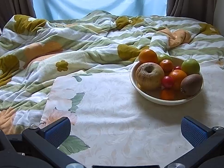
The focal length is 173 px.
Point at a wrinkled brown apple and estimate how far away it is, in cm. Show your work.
Position in the image: (149, 76)
Endpoints: (135, 78), (164, 74)
Apparent size = √((164 − 135)² + (78 − 74)²) = 29 px
True size ≈ 7.1 cm
Distance from the camera = focal length × true size / apparent size = 173 × 7.1 / 29 = 42.4 cm
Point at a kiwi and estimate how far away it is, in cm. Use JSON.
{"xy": [191, 84], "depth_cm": 36.8}
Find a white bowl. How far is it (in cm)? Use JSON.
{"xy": [168, 101], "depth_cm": 36.9}
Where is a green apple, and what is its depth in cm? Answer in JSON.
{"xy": [191, 66], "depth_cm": 42.6}
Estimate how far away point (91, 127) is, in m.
0.362
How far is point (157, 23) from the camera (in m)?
1.179
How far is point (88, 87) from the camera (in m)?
0.464
